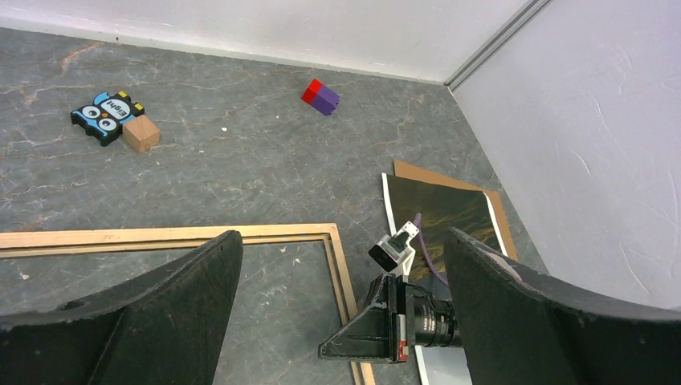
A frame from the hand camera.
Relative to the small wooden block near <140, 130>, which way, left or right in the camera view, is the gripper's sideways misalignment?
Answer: right
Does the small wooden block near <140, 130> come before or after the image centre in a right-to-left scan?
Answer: after
